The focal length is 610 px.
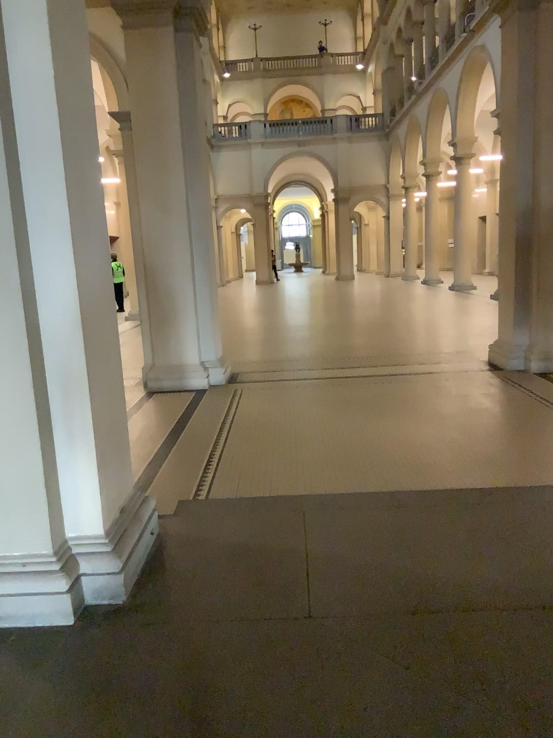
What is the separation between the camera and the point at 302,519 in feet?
11.5

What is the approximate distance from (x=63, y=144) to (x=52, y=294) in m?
0.62

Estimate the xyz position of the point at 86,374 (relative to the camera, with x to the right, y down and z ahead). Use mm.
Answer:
(-845, 62, 2738)

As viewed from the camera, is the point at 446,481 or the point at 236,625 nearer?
the point at 236,625

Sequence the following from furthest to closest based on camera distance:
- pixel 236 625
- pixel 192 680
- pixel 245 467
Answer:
1. pixel 245 467
2. pixel 236 625
3. pixel 192 680

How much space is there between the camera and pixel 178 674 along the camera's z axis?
7.34ft

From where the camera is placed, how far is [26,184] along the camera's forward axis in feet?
7.89

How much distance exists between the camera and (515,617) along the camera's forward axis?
2.48 m

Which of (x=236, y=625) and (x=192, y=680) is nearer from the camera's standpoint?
(x=192, y=680)

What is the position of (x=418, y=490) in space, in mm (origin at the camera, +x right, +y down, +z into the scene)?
(895, 812, 3850)

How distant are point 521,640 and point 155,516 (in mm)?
2048

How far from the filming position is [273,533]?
3.34 meters

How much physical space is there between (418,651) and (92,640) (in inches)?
50.8

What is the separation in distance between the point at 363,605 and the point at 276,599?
14.9 inches

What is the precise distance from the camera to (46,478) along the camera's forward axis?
8.61ft

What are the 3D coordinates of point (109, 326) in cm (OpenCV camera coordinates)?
(-80, -17, 295)

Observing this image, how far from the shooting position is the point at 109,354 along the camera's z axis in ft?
9.69

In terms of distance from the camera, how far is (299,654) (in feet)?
7.59

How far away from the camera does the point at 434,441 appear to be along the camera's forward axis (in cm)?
460

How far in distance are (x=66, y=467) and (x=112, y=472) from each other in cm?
28

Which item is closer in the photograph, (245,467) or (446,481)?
(446,481)

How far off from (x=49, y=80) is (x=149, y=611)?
2234 mm

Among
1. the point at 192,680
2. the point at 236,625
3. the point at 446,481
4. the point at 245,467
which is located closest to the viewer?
the point at 192,680
